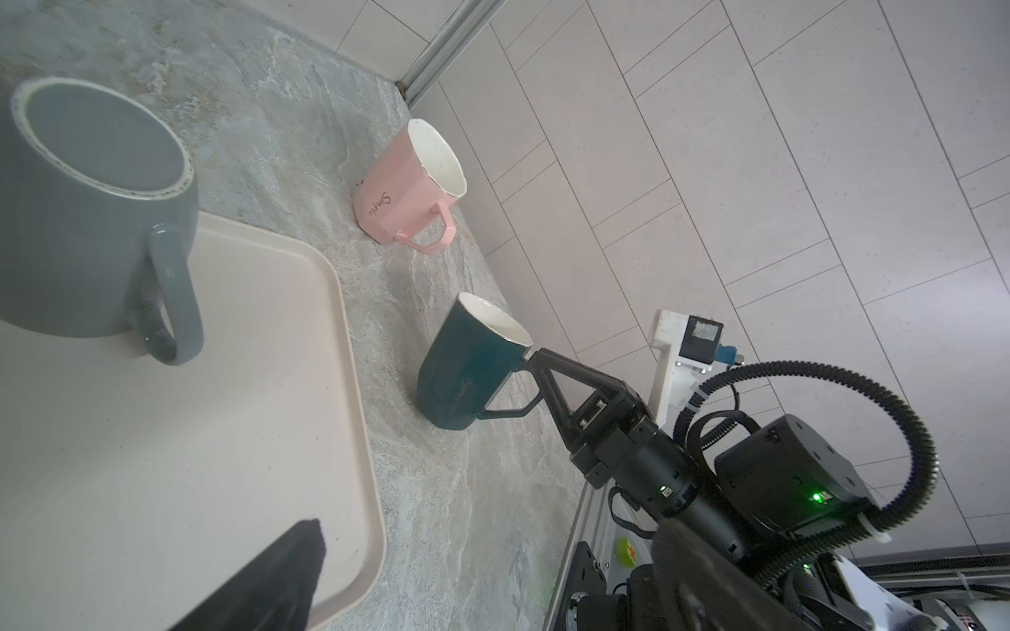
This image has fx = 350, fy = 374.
[request] Loading items starting from the right side of the image, is the grey mug at (x=100, y=209) loaded after or before the dark mug at (x=478, y=349)?
[reply] after
[request] If the photo were rotated 180 degrees, which side of the pink mug at (x=415, y=182) would the grey mug at (x=100, y=209) be on, left or right?
[reply] right
[request] If a radar at the camera scanned the scene, which of the dark mug at (x=478, y=349) or the grey mug at (x=100, y=209) would give the shorter echo delay?
[reply] the grey mug
[request] If I flick the tray at (x=163, y=467) sideways toward whichever left-or-right border of the image is farthest, does it go left or right?
[reply] right
